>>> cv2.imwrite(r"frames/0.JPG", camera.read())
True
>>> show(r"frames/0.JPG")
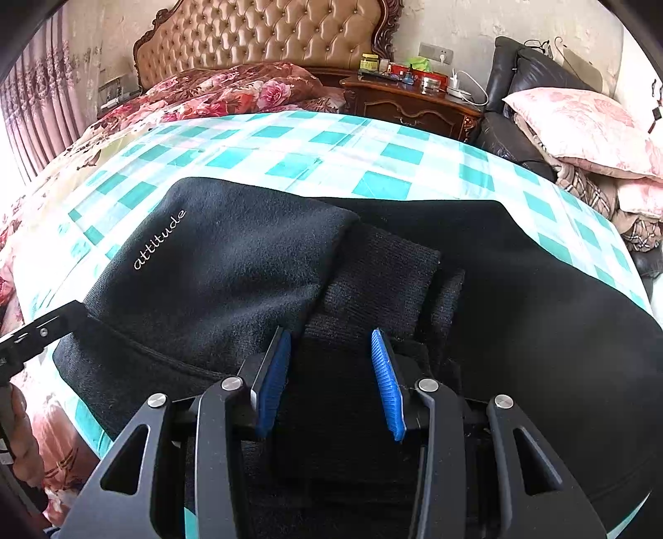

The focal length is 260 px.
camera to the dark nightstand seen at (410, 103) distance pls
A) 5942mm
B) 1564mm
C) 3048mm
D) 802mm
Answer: D
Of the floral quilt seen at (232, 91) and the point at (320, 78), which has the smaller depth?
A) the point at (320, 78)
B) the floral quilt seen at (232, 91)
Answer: B
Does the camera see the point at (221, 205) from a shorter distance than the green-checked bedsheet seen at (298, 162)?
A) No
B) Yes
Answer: B
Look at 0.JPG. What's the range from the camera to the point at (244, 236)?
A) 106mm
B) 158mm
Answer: B
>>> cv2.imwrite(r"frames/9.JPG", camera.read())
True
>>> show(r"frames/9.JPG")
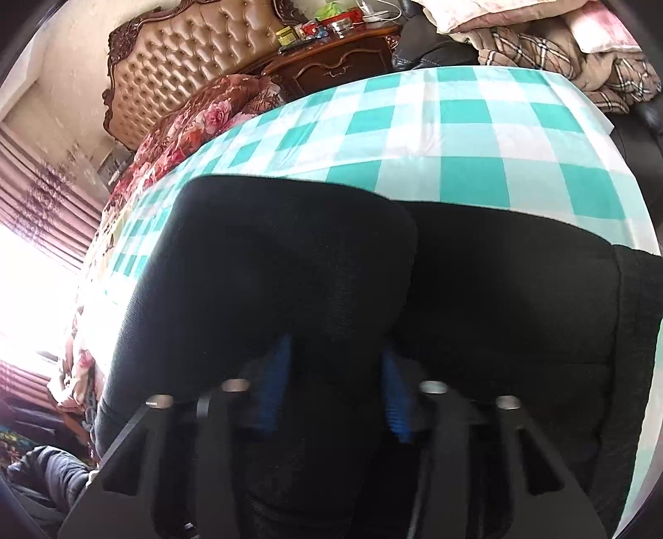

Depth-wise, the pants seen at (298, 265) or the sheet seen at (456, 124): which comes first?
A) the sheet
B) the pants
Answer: B
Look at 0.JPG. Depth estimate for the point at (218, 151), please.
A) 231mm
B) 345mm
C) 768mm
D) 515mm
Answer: B
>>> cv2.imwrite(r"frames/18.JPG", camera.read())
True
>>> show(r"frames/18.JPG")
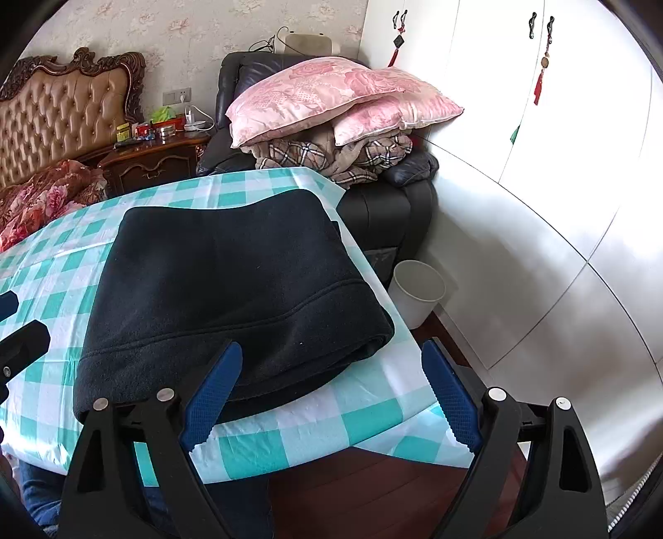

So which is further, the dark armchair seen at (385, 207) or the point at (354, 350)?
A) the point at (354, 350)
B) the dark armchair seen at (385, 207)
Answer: B
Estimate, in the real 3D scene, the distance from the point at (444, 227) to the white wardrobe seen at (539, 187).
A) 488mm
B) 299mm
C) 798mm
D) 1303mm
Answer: A
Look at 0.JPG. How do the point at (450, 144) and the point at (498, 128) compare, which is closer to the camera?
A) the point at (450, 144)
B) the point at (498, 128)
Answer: A
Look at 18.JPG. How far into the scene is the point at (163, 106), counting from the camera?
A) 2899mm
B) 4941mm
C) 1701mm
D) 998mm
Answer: D
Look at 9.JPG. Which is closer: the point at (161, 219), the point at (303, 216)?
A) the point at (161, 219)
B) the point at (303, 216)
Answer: B
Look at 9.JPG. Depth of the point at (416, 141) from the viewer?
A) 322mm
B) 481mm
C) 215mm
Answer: C
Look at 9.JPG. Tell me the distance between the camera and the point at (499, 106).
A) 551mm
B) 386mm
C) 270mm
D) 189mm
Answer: D
